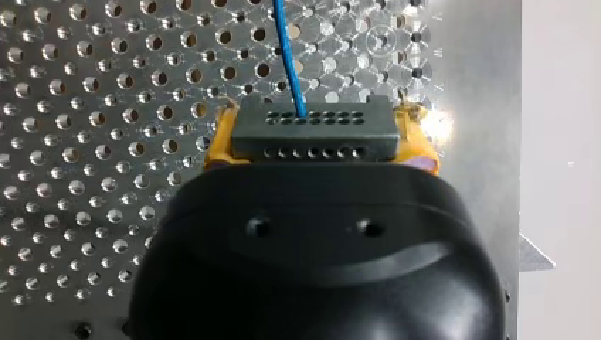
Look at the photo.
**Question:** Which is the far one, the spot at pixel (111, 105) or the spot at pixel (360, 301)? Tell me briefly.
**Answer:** That would be the spot at pixel (111, 105).

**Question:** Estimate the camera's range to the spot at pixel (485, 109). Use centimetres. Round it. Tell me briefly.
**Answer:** About 26 cm from the camera.

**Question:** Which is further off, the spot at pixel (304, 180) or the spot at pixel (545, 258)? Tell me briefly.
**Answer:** I think the spot at pixel (545, 258).

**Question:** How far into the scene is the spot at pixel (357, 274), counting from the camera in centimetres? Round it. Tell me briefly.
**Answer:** About 7 cm.

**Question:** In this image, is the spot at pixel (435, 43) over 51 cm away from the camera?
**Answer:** no

